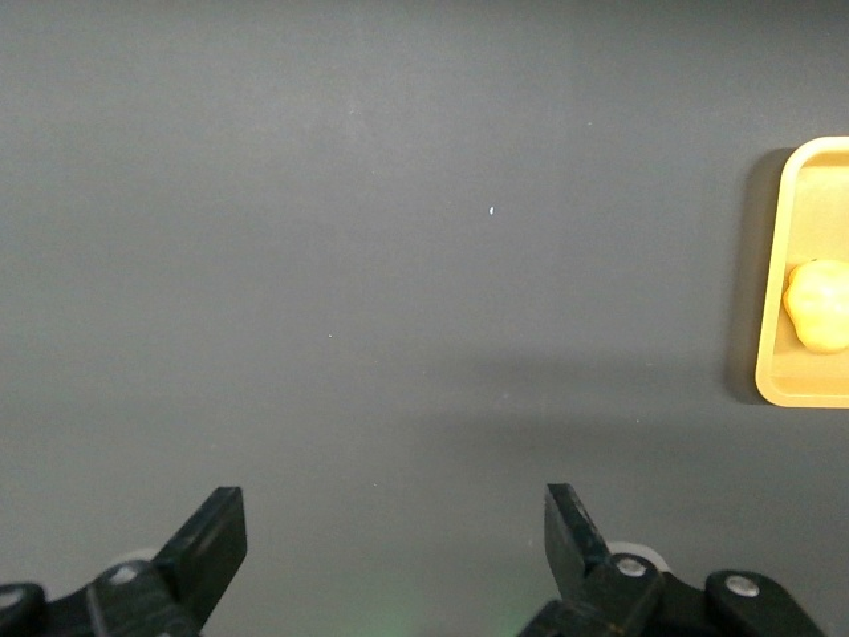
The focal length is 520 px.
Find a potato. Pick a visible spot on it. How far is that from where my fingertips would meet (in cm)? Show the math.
Where the fingertips would meet: pixel (396, 518), depth ≈ 16.4 cm
Potato: pixel (820, 305), depth ≈ 48.5 cm
Forward = object depth − fingertip depth = 48.5 − 16.4 = 32.1 cm
Right of the fingertips ≈ 38.3 cm
Down from the fingertips ≈ -8.0 cm
Distance = √(forward² + right² + down²) = √(32.1² + 38.3² + (-8.0)²) = 50.6 cm
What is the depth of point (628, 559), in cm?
10.8
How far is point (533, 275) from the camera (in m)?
0.538
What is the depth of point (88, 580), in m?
0.651
